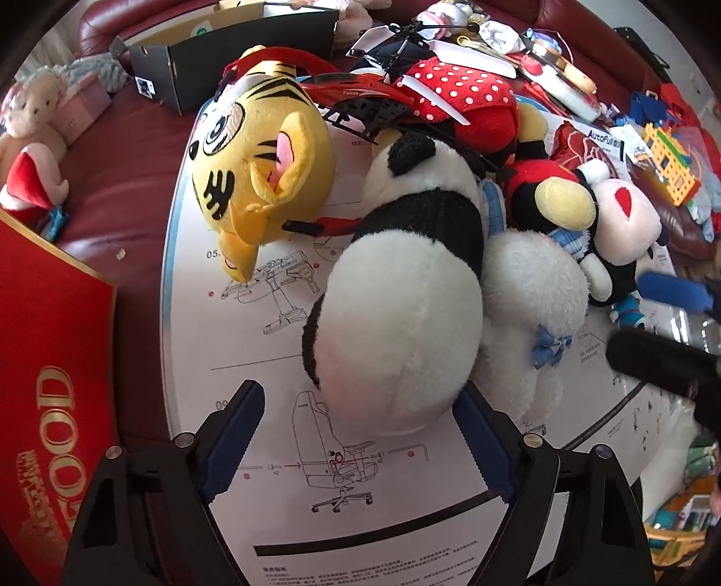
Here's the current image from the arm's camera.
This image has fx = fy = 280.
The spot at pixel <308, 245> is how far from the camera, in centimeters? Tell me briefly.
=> The range from the camera to the spot at pixel <308, 245> is 18.9 cm.
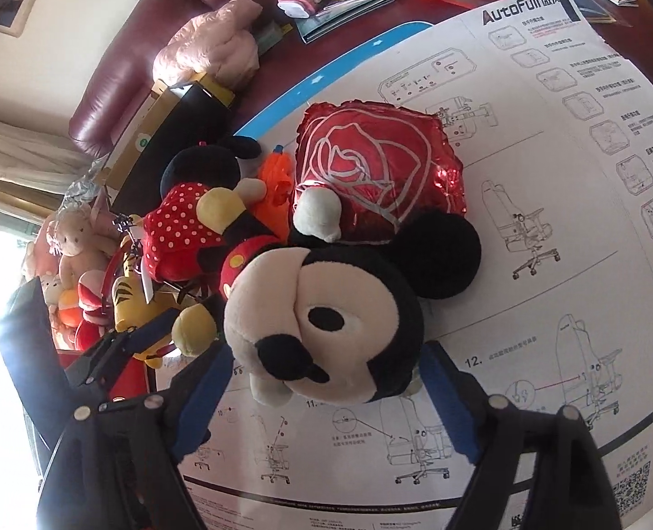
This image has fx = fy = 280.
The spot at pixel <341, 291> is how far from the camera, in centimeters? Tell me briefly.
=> The range from the camera to the spot at pixel <341, 291> is 12.3 cm.
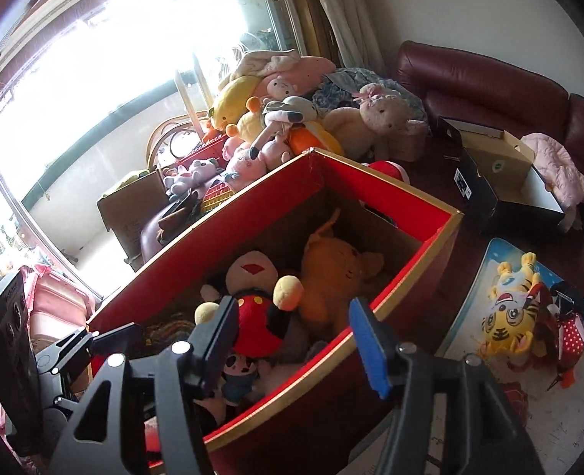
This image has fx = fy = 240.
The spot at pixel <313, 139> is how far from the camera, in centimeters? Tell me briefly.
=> The range from the camera to the spot at pixel <313, 139> is 62.5 cm.
